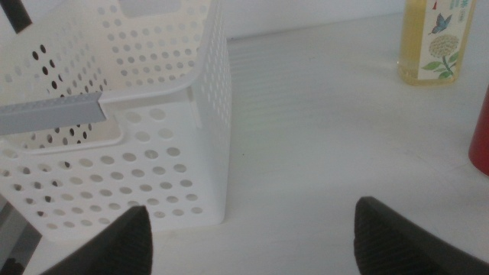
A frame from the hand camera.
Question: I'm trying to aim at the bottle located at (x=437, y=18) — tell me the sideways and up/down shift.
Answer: Correction is 19.1 centimeters right and 5.9 centimeters up.

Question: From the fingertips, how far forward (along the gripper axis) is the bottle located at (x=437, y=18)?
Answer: About 27.0 centimeters along the axis.

